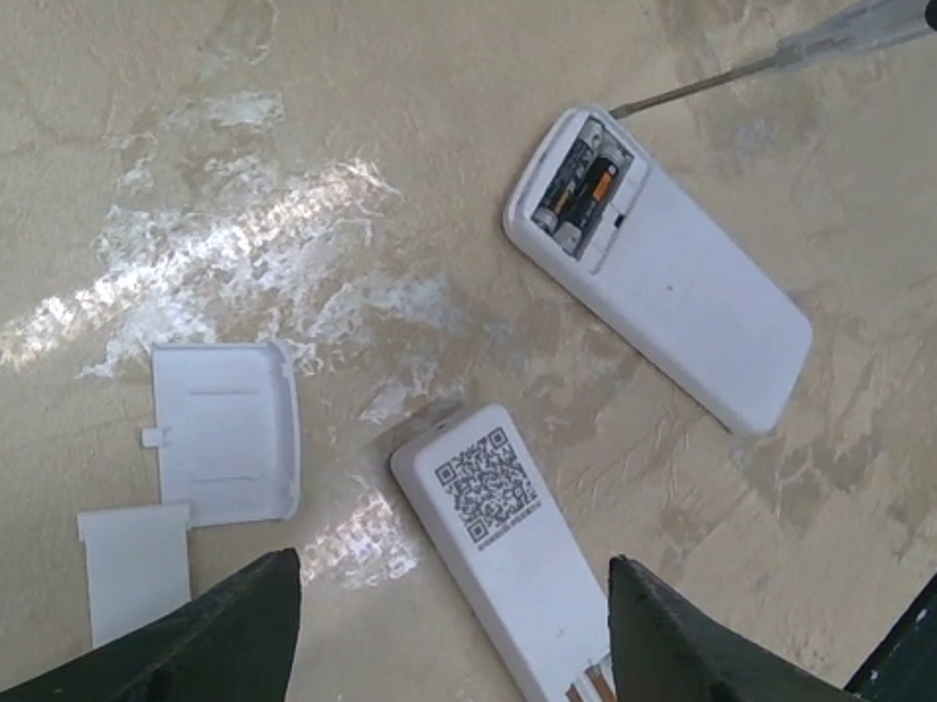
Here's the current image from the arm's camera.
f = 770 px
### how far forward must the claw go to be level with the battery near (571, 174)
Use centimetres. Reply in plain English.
15.0 centimetres or so.

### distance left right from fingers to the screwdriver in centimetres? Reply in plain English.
9.9 centimetres to the right or so.

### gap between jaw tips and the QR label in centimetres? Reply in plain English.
That's about 7.9 centimetres.

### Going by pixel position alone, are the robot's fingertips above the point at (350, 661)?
Yes.

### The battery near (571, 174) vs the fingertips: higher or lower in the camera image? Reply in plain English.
The battery near (571, 174) is higher in the camera image.

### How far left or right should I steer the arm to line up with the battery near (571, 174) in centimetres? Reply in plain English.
That's 3.4 centimetres to the right.

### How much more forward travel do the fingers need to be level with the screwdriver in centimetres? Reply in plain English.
The screwdriver is 10.9 centimetres ahead.

